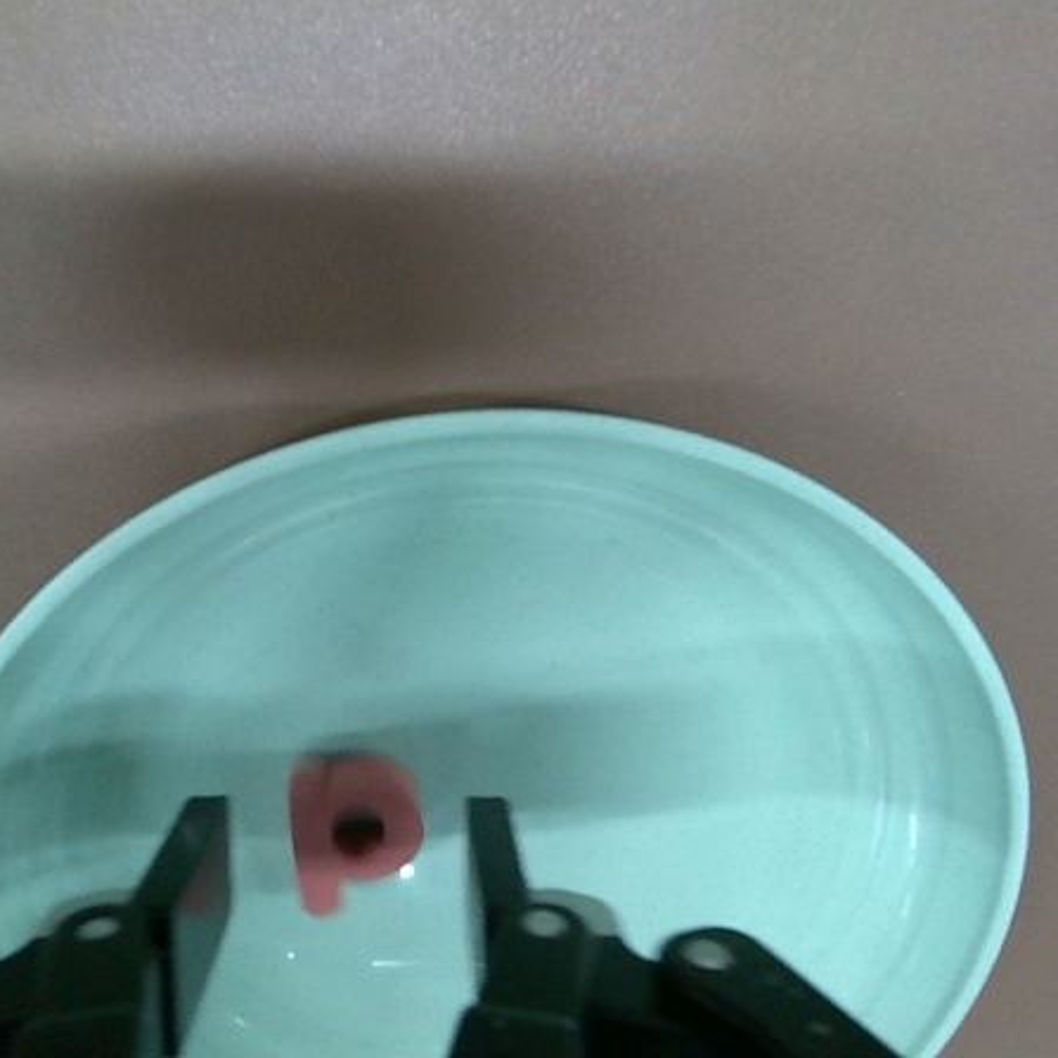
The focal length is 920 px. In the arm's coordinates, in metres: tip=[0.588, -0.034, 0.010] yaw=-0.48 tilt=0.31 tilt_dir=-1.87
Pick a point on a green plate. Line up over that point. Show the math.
Green plate: at (112, 630)
Going straight down, the gripper lands at: (345, 846)
Error right in the image ≈ -0.034 m
Error up in the image ≈ 0.046 m
Image right, in the arm's axes = (cos(yaw), sin(yaw)) = (cos(-0.48), sin(-0.48)) = (0.887, -0.462)
Image up, in the arm's axes = (-sin(yaw), cos(yaw)) = (0.462, 0.887)
Move = error right * image right + error up * image up = -0.034 * (0.887, -0.462) + 0.046 * (0.462, 0.887) = (-0.009, 0.057) m
Target = tip + move = (0.588, -0.034) + (-0.009, 0.057) = (0.579, 0.023) m
Distance to move = sqrt((-0.009)^2 + 0.057^2) = 0.058 m
Lined up already (within 0.02 m)? 0.058 >= 0.02, so no
